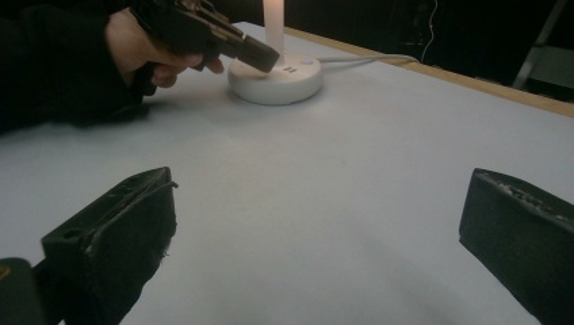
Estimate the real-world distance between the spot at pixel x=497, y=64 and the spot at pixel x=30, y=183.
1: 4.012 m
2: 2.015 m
2
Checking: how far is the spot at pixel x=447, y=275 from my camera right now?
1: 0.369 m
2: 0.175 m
2
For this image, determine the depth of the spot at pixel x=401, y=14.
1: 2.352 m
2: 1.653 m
2
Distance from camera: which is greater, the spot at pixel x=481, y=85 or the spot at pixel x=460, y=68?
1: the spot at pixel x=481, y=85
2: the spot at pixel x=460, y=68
2
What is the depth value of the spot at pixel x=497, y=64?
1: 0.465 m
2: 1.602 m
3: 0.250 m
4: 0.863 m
2
